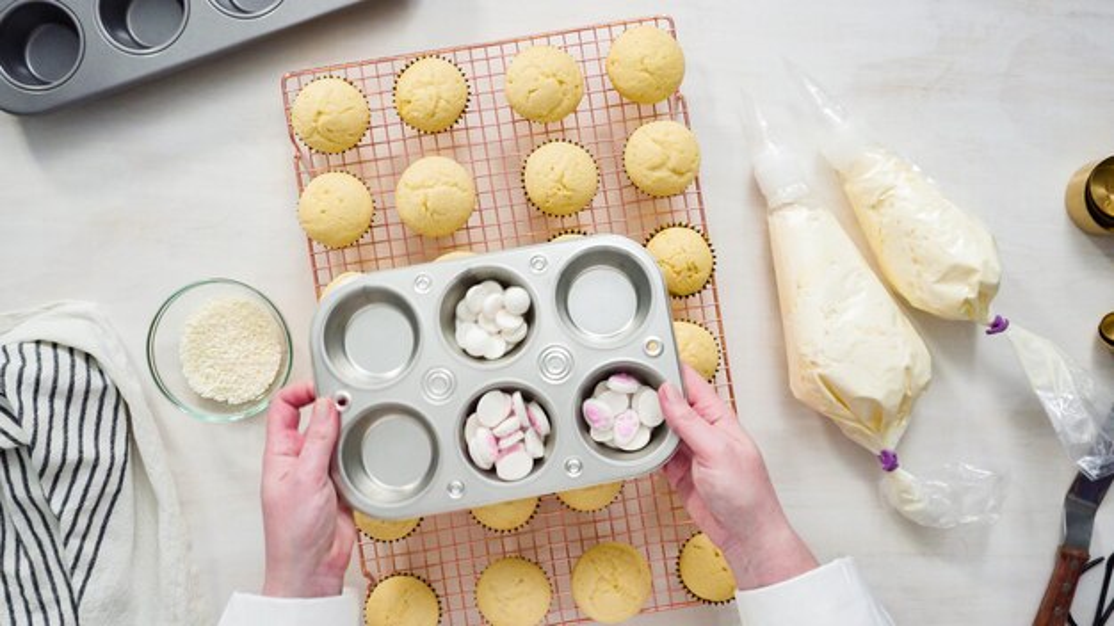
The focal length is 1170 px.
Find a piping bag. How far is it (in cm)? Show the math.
Location: (855, 342)
Endpoints: (744, 96), (951, 527)
Size in the image = sqrt((951 - 744)^2 + (527 - 96)^2) = 478 px
Physical size: about 38.7 cm
Distance = focal length * physical size / size in the image = 1170 * 38.7 / 478 = 94.7 cm
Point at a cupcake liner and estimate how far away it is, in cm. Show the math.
Location: (524, 176)
Endpoints: (518, 175), (602, 178)
Size in the image = sqrt((602 - 518)^2 + (178 - 175)^2) = 84 px
Physical size: about 6.8 cm
Distance = focal length * physical size / size in the image = 1170 * 6.8 / 84 = 94.7 cm
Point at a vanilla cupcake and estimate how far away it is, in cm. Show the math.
Location: (543, 84)
Endpoints: (508, 77), (582, 91)
Size in the image = sqrt((582 - 508)^2 + (91 - 77)^2) = 75 px
Physical size: about 5.9 cm
Distance = focal length * physical size / size in the image = 1170 * 5.9 / 75 = 92.0 cm
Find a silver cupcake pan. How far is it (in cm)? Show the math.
Location: (445, 381)
Endpoints: (342, 417), (670, 317)
Size in the image = sqrt((670 - 342)^2 + (417 - 317)^2) = 343 px
Physical size: about 23.9 cm
Distance = focal length * physical size / size in the image = 1170 * 23.9 / 343 = 81.5 cm
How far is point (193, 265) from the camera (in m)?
1.001
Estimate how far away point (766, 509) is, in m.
0.808
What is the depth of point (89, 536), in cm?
94.9
